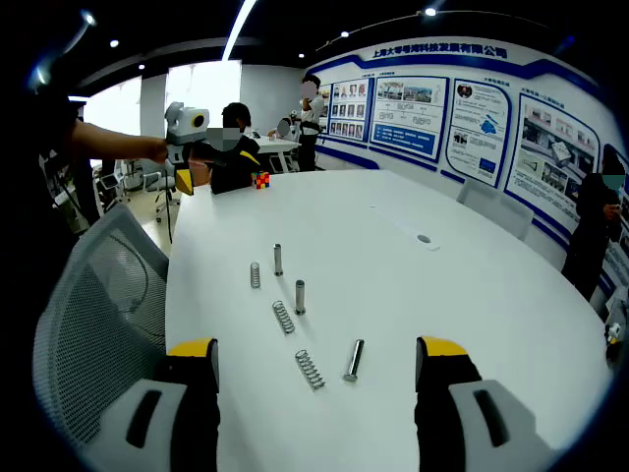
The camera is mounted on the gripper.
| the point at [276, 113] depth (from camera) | 407.0 cm |
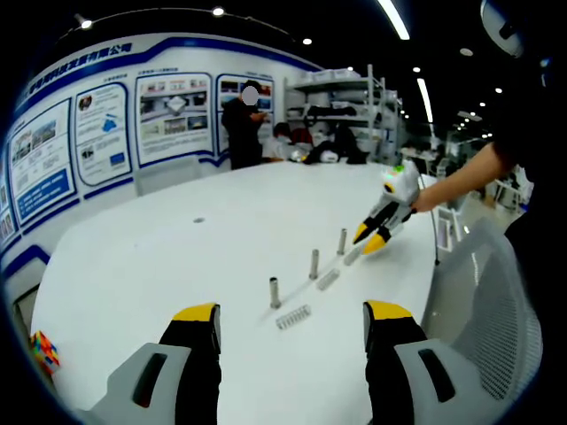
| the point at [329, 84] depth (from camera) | 219.4 cm |
